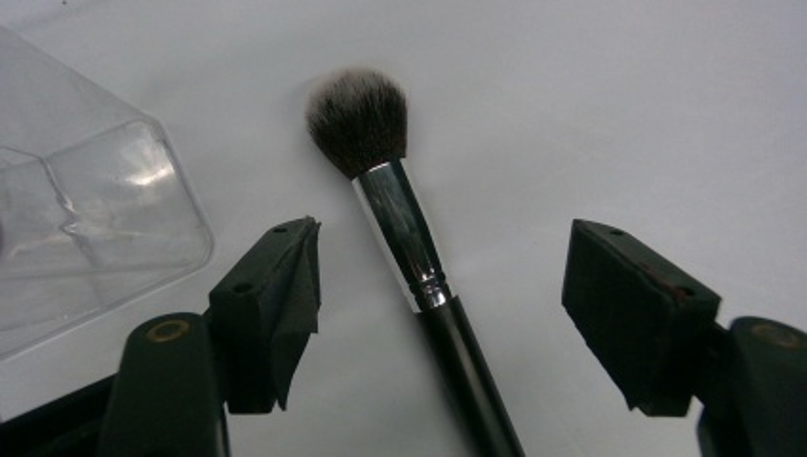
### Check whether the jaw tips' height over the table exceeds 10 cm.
No

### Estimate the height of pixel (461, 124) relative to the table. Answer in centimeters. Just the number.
0.0

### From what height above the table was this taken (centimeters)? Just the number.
15.5

